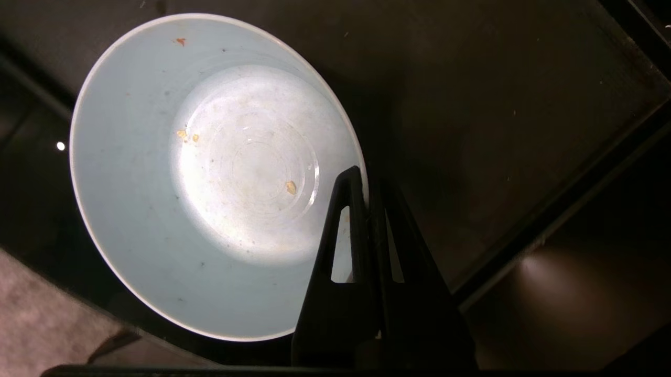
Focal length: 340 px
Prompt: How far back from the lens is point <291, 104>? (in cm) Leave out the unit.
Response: 17.5

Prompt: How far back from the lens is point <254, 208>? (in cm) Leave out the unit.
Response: 19.2

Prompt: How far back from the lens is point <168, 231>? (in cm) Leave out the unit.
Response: 17.7

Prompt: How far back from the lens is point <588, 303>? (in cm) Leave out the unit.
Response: 21.7

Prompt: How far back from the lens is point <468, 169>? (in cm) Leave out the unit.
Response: 20.5

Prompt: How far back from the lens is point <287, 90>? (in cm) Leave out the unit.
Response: 17.2

